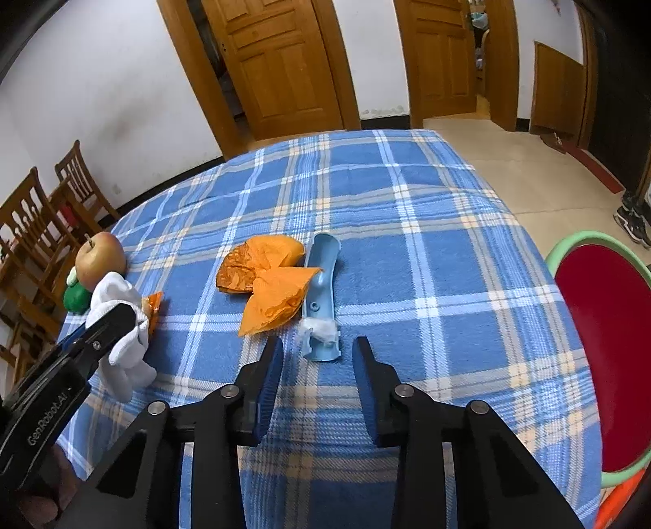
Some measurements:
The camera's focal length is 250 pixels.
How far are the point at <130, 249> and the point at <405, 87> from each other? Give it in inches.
I get 67.7 in.
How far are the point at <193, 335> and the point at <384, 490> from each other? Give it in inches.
I get 5.8 in.
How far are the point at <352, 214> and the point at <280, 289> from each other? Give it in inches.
I get 3.5 in.
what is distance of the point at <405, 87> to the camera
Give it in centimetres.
120.8 cm from the camera.
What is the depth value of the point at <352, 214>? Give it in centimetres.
Roughly 19.0 cm.
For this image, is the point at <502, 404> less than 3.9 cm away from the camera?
no
